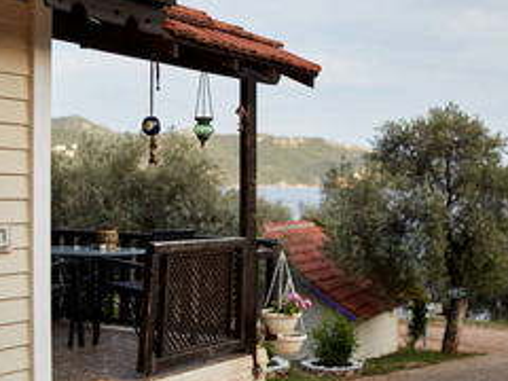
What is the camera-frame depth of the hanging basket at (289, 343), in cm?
722.7
